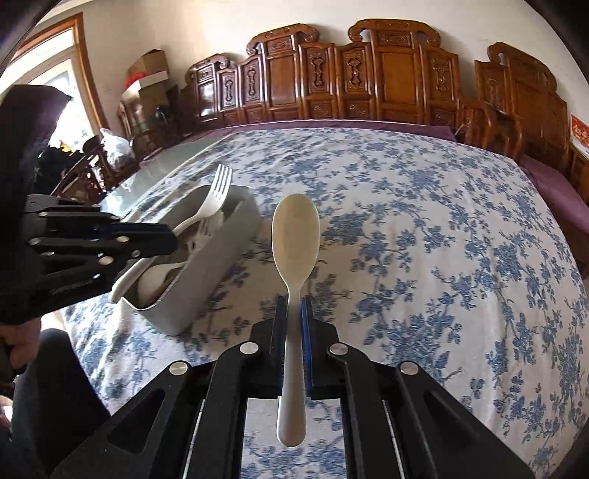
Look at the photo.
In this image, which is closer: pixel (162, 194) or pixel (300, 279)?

Pixel (300, 279).

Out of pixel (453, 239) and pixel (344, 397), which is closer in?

Pixel (344, 397).

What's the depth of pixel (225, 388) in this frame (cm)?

5.6 cm.

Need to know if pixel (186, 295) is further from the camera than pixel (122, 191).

No.

